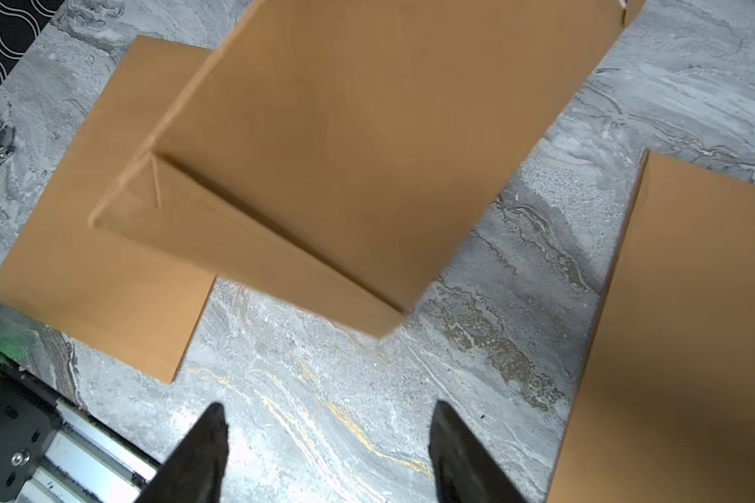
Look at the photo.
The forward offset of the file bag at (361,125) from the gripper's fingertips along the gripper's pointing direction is 10.0 centimetres.
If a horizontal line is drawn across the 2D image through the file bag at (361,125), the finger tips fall below it.
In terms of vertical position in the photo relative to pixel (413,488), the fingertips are further up.
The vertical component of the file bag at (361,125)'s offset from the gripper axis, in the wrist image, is 5.0 centimetres up.
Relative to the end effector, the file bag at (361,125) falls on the right.
